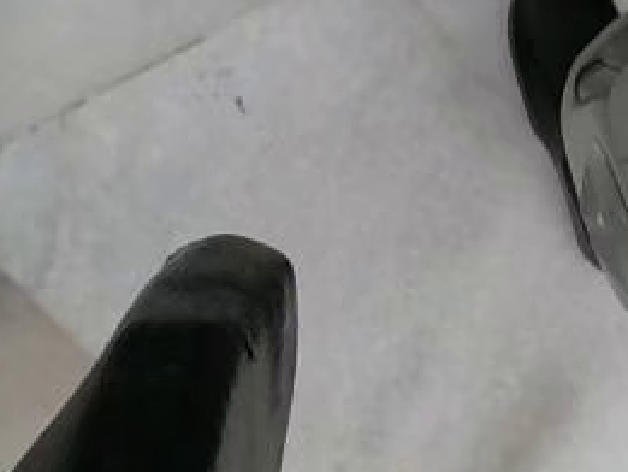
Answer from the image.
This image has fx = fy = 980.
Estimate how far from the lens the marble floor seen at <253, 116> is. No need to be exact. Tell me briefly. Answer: The distance between the lens and the marble floor seen at <253, 116> is 62 cm.
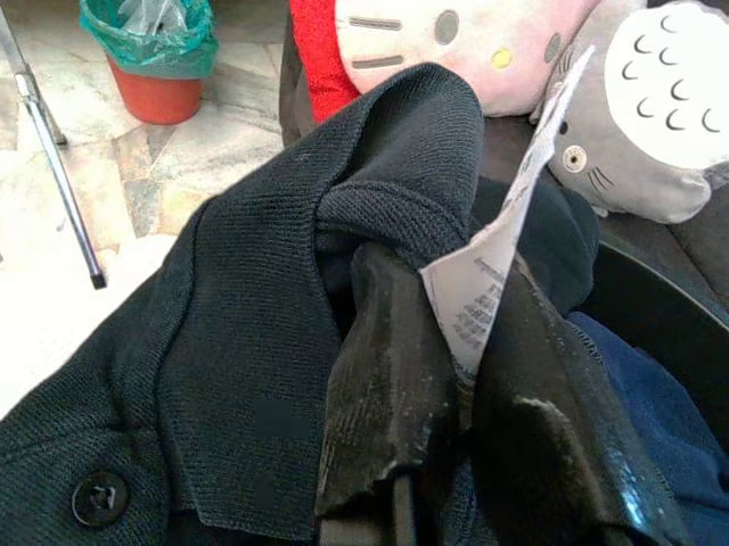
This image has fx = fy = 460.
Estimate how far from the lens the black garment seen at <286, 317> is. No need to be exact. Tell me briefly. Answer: The distance between the lens and the black garment seen at <286, 317> is 11 cm.
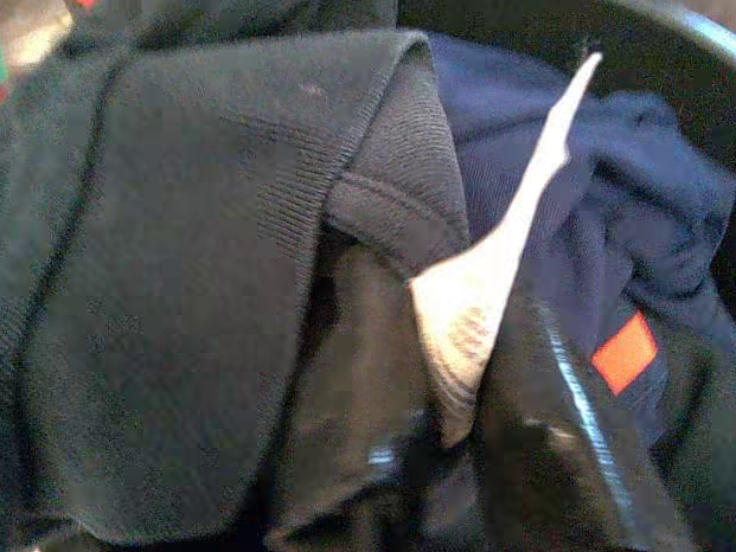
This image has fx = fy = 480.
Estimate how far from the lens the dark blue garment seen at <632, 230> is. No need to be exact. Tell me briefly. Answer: The distance between the lens and the dark blue garment seen at <632, 230> is 15 cm.
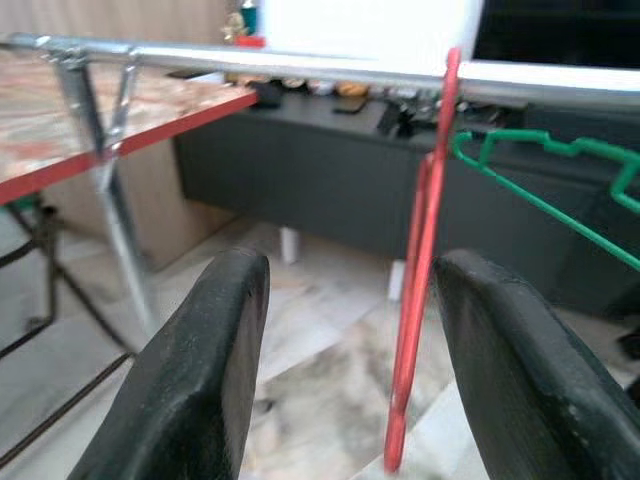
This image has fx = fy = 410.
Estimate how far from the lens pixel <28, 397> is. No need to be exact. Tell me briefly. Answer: The distance between the lens and pixel <28, 397> is 93 cm.
